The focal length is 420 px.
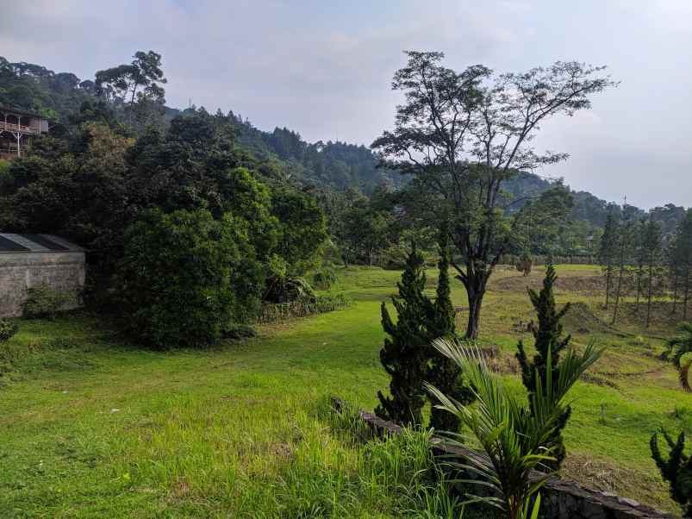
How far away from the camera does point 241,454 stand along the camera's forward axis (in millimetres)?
5095

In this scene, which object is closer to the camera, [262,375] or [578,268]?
[262,375]

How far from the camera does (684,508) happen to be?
3.72 metres

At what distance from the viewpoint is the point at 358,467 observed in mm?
4457

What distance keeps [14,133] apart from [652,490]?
44.5 m

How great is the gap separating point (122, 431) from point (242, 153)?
48.1 feet

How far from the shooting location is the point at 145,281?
13756mm

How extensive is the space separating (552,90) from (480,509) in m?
13.8

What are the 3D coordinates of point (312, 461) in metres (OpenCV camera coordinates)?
(-0.35, 2.13, 4.45)

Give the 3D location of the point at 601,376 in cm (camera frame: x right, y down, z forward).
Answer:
(782, 357, 1288)

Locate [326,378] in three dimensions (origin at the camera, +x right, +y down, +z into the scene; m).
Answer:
(-0.51, 3.06, 10.82)

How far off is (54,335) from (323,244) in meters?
11.6

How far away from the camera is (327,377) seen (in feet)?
36.1

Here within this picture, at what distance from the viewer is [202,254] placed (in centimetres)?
1387

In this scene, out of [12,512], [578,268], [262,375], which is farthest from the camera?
[578,268]

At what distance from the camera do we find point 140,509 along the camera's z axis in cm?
398

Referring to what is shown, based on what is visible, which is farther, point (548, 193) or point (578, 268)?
point (578, 268)

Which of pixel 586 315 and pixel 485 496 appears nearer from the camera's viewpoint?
pixel 485 496

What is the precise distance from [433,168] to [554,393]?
1320 centimetres

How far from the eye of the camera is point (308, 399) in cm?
761

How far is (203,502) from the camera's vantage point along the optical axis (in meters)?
4.09

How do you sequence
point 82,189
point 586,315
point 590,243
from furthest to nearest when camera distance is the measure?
1. point 590,243
2. point 586,315
3. point 82,189

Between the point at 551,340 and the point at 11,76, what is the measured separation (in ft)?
206
